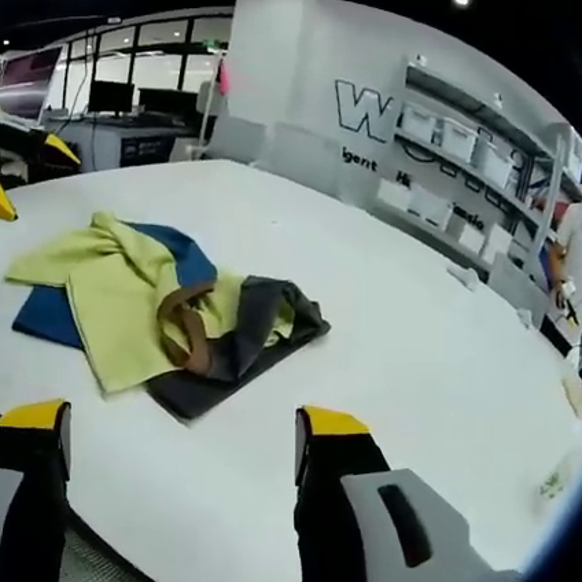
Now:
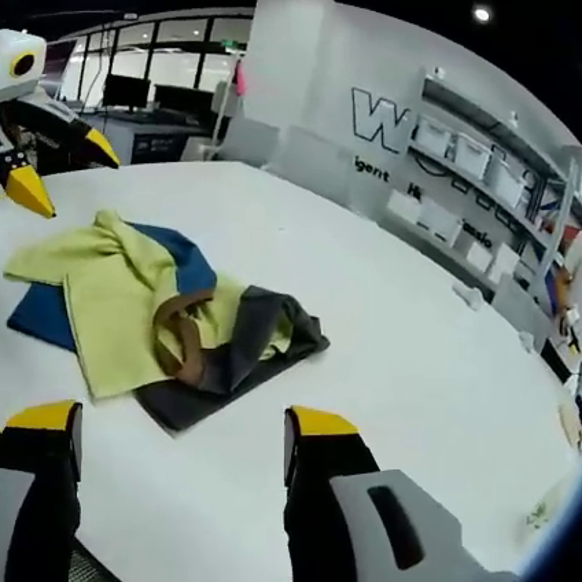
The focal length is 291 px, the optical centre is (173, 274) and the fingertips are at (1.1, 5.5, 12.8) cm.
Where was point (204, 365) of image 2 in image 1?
[211, 354]
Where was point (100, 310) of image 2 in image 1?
[104, 308]
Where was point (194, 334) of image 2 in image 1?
[198, 325]
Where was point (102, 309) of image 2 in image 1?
[105, 307]
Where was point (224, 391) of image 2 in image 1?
[232, 378]
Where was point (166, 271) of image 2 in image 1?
[166, 266]
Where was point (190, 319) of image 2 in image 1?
[193, 310]
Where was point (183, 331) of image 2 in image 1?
[187, 323]
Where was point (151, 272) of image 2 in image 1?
[151, 268]
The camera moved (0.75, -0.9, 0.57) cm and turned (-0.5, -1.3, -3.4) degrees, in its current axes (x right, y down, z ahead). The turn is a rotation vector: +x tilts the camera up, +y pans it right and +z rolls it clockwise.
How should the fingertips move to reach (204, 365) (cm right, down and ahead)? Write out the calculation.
Match in image 1: (211, 354)
Lens distortion: too large to triangulate
Depth: about 24.9 cm
Right of the camera: about 2.8 cm
Down from the camera: about 8.1 cm
From the fingertips = (right, down, depth) - fingertips = (2.8, 8.1, 24.9) - (1.1, 5.5, 12.8) = (1.7, 2.6, 12.1) cm
If I closed now, would that point be between the fingertips? no
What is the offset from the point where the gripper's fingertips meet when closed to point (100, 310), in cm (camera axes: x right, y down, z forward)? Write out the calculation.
Match in image 1: (104, 308)
Lens distortion: small
With the camera's turn undone = (104, 308) rotated by (0.5, 1.3, 3.4) degrees = (109, 301)
Shift in x = 109 - 100 = 9 px, too small to triangulate
Depth: about 28.9 cm
Right of the camera: about -7.4 cm
Down from the camera: about 3.7 cm
From the fingertips = (right, down, depth) - fingertips = (-7.4, 3.7, 28.9) - (1.1, 5.5, 12.8) = (-8.5, -1.8, 16.1) cm
If I closed now, would that point be between the fingertips? no
